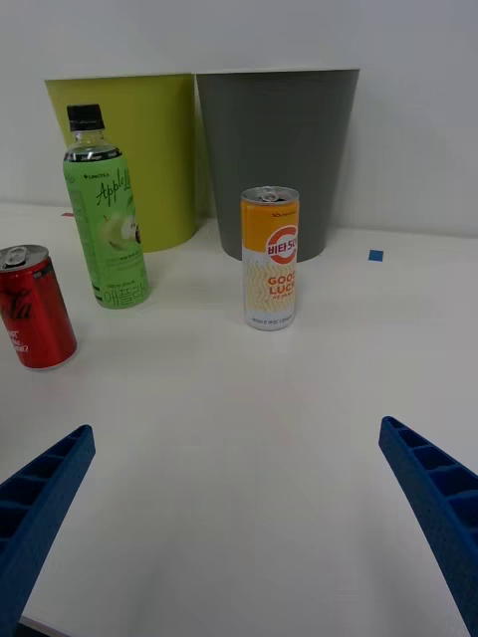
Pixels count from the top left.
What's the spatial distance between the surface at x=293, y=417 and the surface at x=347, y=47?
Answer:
approx 0.500 meters
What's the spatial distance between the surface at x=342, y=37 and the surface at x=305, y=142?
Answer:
approx 0.196 meters
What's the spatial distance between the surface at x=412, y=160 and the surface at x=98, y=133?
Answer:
approx 0.443 meters
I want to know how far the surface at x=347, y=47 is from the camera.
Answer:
Somewhere near 0.517 meters.
